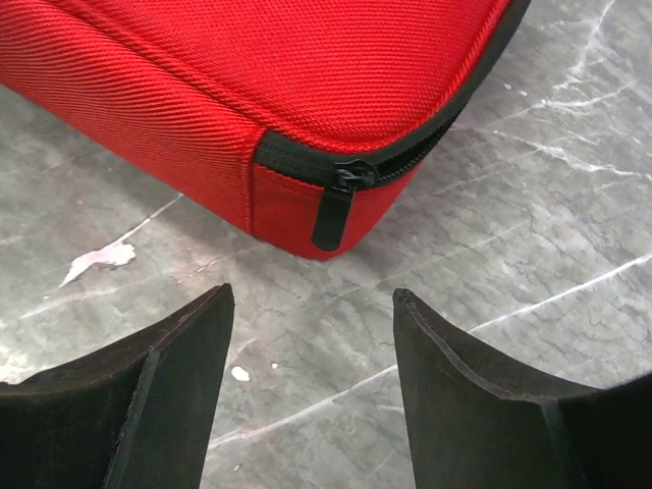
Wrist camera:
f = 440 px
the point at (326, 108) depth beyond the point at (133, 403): 62 mm.
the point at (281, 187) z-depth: 145 mm.
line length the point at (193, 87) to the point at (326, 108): 43 mm.
